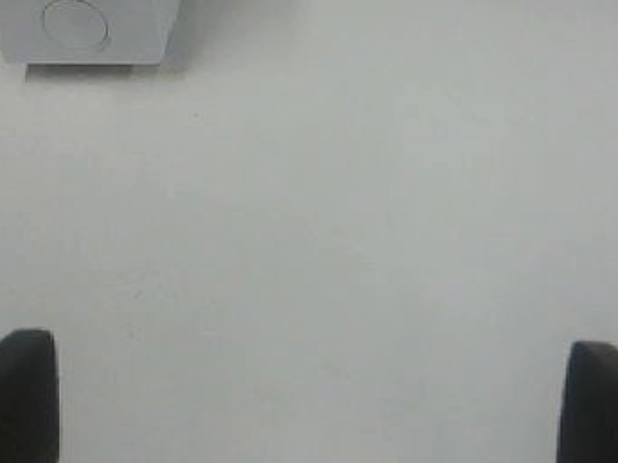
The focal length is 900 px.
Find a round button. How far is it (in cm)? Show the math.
Location: (72, 22)
Opposite edges: (44, 24), (106, 24)
Size in the image = 106 - 44 = 62 px
Physical size ≈ 3.4 cm
Depth = focal length · physical size / size in the image = 900 · 3.4 / 62 = 49.4 cm
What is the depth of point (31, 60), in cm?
51.4
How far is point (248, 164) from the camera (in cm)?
47.6
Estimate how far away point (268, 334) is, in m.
0.402
